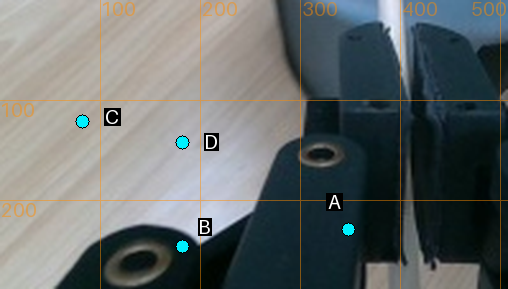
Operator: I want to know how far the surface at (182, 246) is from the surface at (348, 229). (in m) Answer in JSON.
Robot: {"result_m": 0.019}
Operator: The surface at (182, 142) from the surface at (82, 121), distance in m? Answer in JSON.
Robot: {"result_m": 0.076}
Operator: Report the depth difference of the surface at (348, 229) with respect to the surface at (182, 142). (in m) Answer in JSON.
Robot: {"result_m": -0.375}
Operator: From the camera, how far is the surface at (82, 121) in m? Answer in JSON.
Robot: {"result_m": 0.447}
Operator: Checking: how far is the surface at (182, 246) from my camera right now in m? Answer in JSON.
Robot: {"result_m": 0.066}
